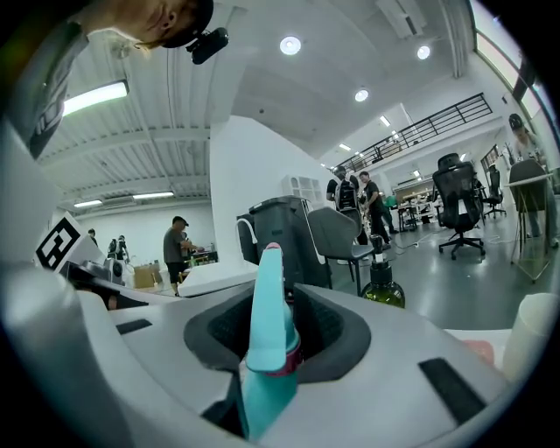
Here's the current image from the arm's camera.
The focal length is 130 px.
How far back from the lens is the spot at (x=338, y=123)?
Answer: 16.5 feet
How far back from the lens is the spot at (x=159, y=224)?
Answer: 10.8 feet
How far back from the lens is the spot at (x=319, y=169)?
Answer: 11.6 feet
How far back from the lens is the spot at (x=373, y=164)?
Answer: 14.0 feet
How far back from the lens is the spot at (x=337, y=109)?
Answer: 14.3 feet
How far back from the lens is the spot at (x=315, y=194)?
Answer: 9.8 feet
